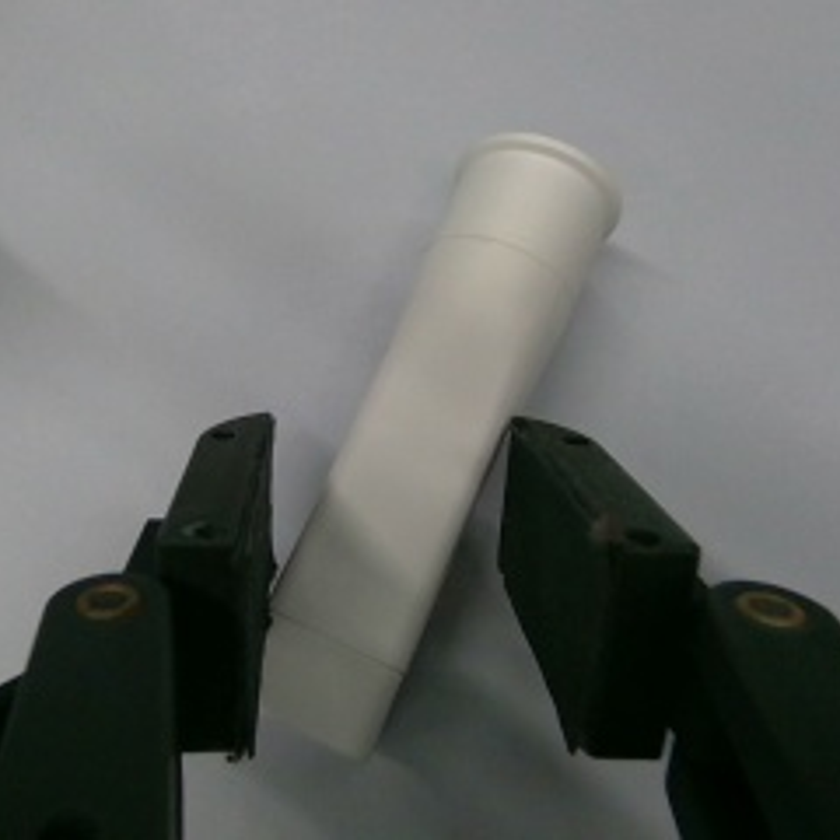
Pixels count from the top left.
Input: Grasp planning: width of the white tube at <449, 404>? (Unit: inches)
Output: 0.6 in
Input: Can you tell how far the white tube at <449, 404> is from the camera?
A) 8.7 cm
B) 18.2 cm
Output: A
